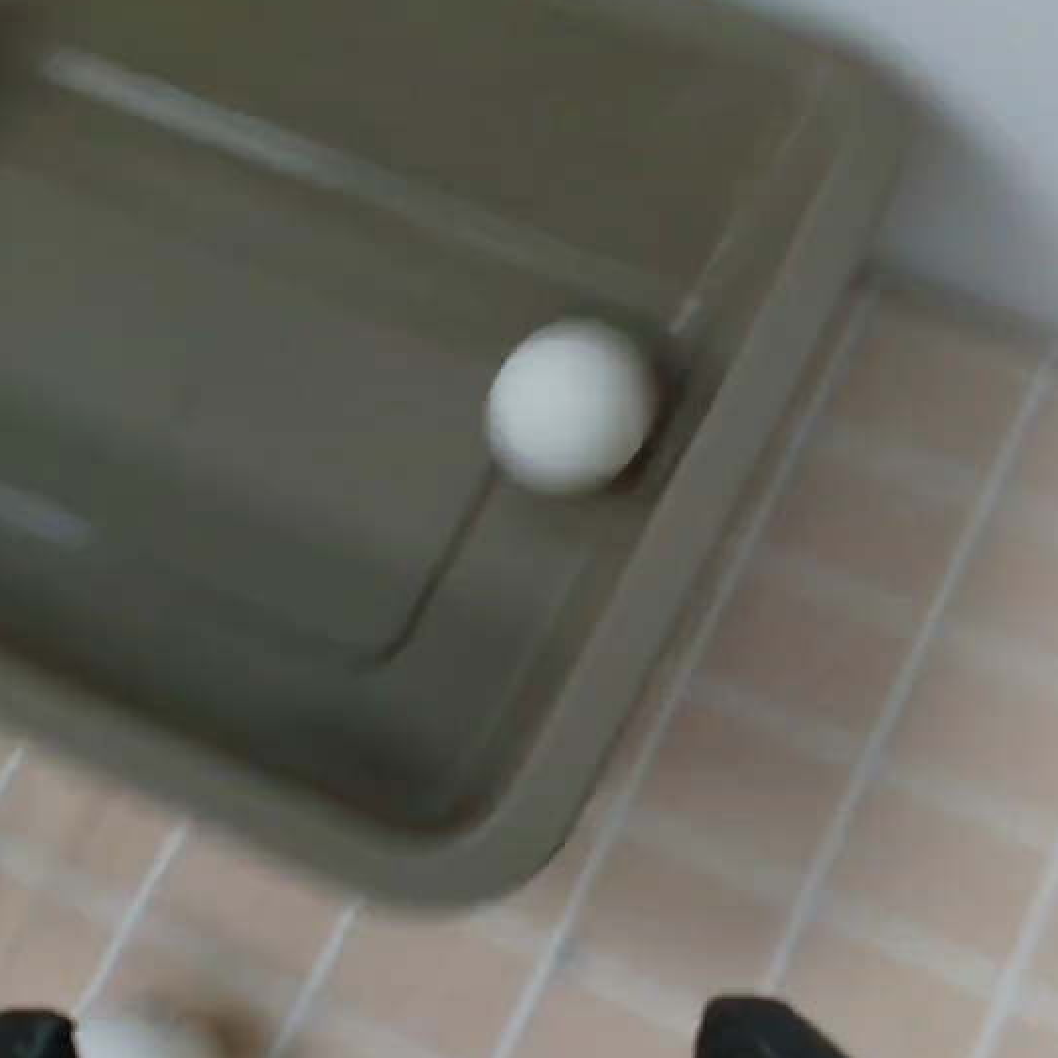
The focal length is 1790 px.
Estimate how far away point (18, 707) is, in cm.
37.1
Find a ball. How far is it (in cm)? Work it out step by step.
Pixel: (573, 387)
Opposite edges: (506, 471), (633, 344)
Size in the image = √((633 - 506)² + (471 - 344)²) = 180 px
Physical size ≈ 4.6 cm
Distance from the camera = focal length × physical size / size in the image = 1790 × 4.6 / 180 = 45.7 cm
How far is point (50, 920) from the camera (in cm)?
44.9
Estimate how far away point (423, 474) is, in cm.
47.6
